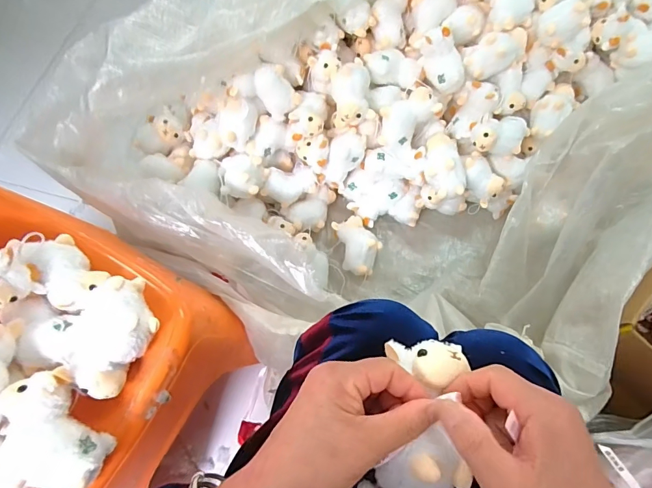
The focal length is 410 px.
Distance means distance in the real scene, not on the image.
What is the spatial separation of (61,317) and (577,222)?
2.450 ft

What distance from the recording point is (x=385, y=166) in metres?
0.776

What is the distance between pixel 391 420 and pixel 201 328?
1.083 ft

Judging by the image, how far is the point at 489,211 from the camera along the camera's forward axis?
84.6cm

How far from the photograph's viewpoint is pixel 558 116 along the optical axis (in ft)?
2.376

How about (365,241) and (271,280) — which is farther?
(365,241)

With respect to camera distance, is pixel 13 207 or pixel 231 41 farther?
pixel 231 41

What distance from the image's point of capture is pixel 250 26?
2.222ft

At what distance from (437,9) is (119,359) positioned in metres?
0.778

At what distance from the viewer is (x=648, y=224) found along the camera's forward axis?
55.1 cm

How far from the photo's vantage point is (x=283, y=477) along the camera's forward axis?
0.240 meters

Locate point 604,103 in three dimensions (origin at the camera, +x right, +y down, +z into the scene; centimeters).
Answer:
(46.2, -23.4, 64.2)

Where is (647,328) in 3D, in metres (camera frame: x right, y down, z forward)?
(0.610, 0.161, 0.726)

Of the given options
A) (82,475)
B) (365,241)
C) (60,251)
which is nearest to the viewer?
(82,475)

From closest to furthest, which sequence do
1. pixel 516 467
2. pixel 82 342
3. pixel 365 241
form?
pixel 516 467, pixel 82 342, pixel 365 241

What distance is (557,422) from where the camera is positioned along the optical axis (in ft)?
0.745

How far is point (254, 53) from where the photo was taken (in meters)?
0.740

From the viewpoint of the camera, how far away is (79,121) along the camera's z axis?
71.5 cm

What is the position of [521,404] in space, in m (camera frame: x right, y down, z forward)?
(0.120, 0.099, 0.241)

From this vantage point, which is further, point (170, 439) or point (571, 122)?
point (571, 122)

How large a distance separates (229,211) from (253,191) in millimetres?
87
